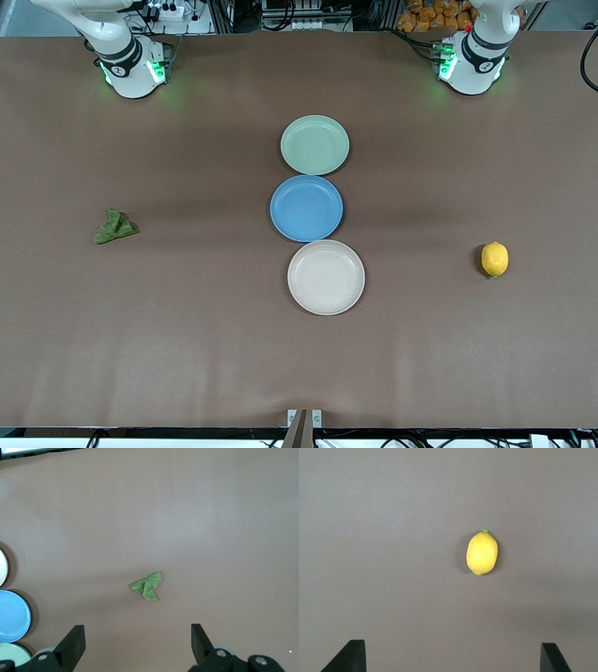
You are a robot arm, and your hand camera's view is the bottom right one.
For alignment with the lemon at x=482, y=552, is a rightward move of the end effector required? Yes
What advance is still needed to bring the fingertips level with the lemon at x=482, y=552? Approximately 43.1 centimetres
